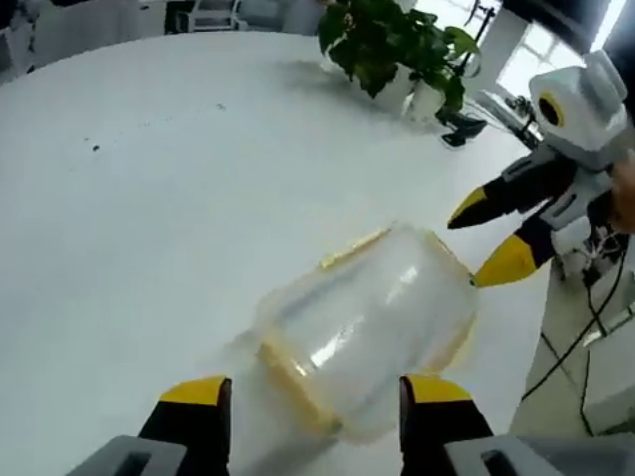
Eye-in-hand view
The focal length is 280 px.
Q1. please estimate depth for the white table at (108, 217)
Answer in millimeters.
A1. 226mm

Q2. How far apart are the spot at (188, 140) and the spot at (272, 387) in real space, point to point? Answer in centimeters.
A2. 31.2cm

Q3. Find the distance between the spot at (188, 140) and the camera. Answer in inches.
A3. 13.0in

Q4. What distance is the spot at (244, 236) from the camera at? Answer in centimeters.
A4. 26.8cm

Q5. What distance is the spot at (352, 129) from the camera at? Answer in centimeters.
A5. 48.3cm

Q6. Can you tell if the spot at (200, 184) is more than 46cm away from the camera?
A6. no

